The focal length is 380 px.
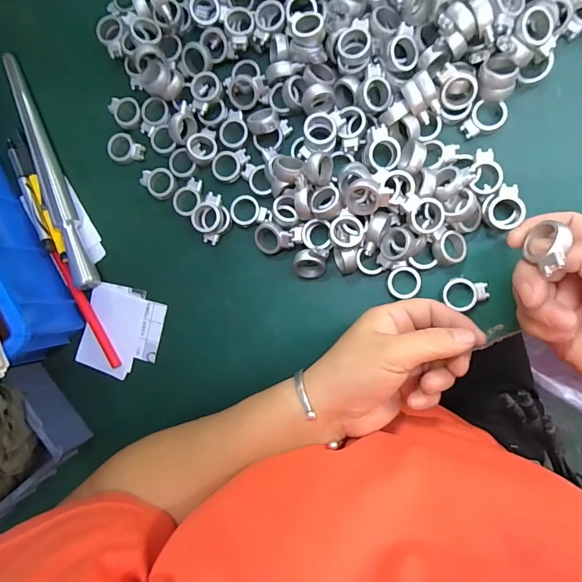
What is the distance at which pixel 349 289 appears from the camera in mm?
324

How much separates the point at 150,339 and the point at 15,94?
0.266m

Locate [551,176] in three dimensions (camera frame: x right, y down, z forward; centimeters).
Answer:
(20.4, -8.9, 30.1)

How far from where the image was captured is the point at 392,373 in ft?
0.768

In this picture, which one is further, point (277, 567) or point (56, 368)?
point (56, 368)

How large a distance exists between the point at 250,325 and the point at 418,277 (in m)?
0.147

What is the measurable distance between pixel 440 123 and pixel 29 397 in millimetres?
399

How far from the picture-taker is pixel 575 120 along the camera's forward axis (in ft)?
0.980

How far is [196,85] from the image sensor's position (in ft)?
1.078

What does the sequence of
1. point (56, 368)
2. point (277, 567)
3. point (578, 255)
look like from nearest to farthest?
point (277, 567)
point (578, 255)
point (56, 368)

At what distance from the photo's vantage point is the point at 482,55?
0.289 meters

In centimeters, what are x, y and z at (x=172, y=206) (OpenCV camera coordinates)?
(-10.6, -7.5, 34.4)

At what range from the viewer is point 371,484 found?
0.728 ft

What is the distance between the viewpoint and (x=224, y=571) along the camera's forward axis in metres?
0.168

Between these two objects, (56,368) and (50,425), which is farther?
(56,368)

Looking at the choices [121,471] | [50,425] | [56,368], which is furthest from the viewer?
[56,368]

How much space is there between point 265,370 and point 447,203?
0.656 ft

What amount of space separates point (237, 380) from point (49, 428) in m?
0.159

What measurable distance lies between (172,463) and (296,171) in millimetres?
234

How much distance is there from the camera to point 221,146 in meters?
0.337

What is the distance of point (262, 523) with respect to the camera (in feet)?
0.634

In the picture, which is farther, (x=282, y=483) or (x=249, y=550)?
(x=282, y=483)

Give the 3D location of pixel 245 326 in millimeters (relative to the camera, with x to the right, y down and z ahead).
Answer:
(-40, 31, 341)
